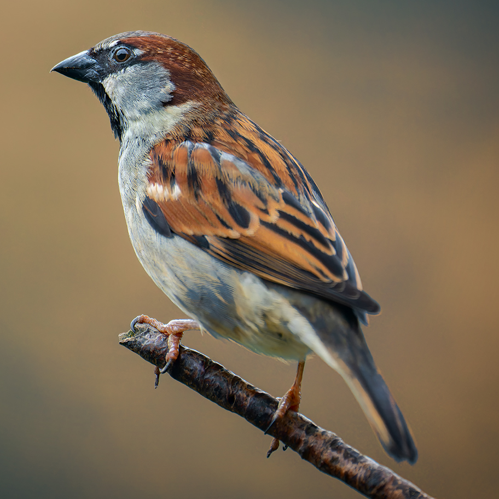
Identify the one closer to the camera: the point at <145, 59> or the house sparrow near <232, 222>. The house sparrow near <232, 222> is nearer.
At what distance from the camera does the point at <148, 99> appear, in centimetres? About 24.6 cm from the camera.
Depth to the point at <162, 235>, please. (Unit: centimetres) That's 22.1 cm.
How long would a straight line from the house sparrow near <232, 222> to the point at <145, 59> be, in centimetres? My estimate is 6.4 cm.
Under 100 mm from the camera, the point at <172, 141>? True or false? false
